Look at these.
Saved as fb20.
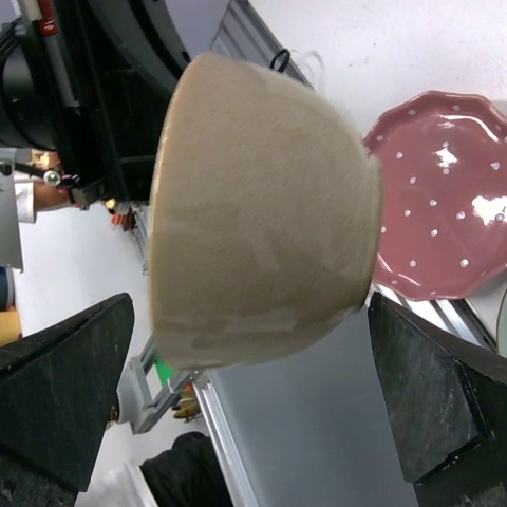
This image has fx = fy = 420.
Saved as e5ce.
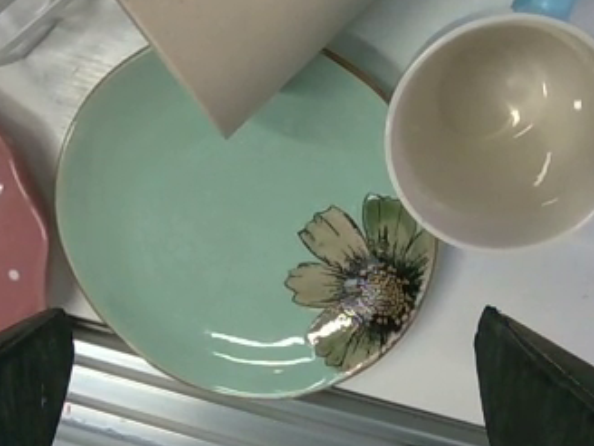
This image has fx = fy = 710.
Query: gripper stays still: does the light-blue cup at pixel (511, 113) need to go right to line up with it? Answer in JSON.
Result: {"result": false}
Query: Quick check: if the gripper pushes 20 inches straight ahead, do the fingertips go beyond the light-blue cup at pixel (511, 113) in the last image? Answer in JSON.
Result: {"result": true}
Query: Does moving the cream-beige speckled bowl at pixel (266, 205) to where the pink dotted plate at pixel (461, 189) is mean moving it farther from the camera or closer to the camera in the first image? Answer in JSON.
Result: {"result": "farther"}
